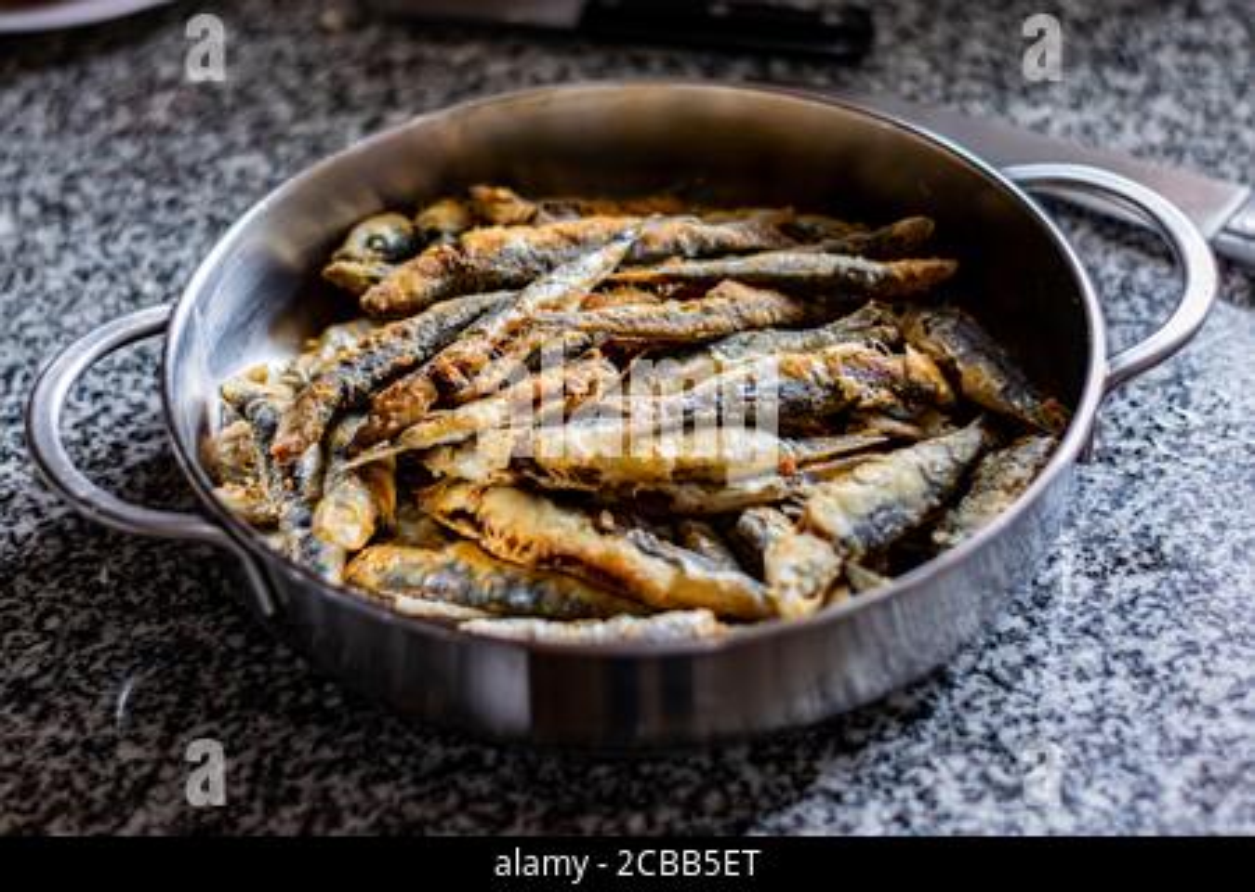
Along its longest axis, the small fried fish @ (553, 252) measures 12.2 cm.
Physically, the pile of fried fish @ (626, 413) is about 23.0 cm in length.
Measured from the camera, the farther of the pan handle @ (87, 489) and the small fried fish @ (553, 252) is the small fried fish.
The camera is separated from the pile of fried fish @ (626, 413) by 65.9 cm.
